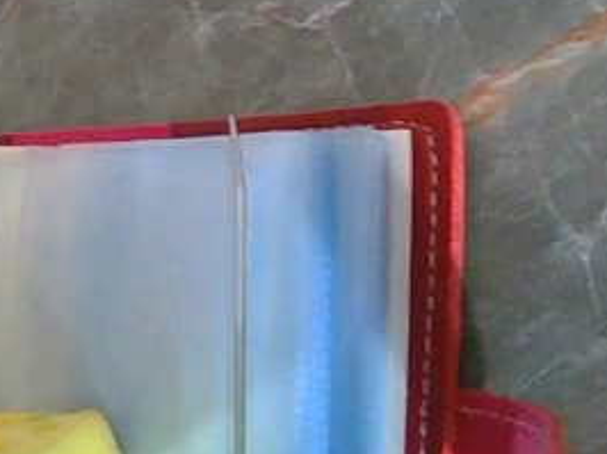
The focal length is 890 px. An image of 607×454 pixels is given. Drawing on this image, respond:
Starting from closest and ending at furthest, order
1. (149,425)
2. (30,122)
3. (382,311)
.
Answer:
1. (382,311)
2. (149,425)
3. (30,122)

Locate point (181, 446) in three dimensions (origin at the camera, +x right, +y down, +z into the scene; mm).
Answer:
(-22, 38, 158)

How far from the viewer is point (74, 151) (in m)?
0.18

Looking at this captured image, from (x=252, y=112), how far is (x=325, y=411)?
0.171 ft

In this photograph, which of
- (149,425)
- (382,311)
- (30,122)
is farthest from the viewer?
(30,122)

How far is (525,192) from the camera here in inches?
5.02

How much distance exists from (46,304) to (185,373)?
0.04 meters

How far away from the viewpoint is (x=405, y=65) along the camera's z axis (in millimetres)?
139

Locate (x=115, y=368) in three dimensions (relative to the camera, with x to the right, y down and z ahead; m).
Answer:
(-0.036, 0.027, 0.171)

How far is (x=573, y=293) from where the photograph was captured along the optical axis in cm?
12.3

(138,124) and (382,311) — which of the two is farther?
(138,124)

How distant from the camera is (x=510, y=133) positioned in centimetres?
12.9

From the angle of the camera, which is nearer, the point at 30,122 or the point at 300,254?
the point at 300,254

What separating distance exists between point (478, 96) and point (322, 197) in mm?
30

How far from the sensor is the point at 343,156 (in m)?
0.14

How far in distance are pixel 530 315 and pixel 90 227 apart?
9.1cm

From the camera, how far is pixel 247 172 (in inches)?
6.07

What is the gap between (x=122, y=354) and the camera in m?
0.17

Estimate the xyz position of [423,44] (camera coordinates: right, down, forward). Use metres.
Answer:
(0.018, -0.028, 0.137)

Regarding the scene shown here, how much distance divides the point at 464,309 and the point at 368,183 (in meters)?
0.03

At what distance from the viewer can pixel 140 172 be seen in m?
0.17
